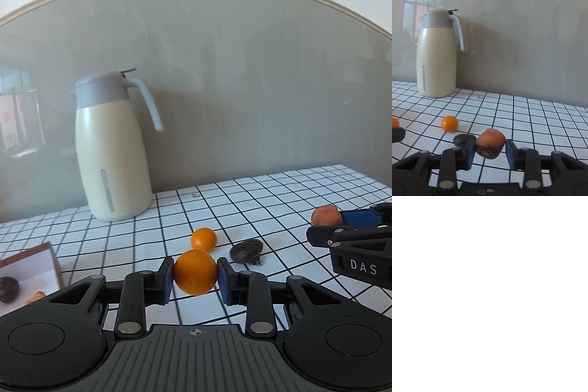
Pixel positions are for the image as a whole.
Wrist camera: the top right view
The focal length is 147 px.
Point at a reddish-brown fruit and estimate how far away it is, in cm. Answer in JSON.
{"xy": [490, 143], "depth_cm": 13.5}
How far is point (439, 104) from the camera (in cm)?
41.2
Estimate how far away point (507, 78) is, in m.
0.513
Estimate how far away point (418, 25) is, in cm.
46.7
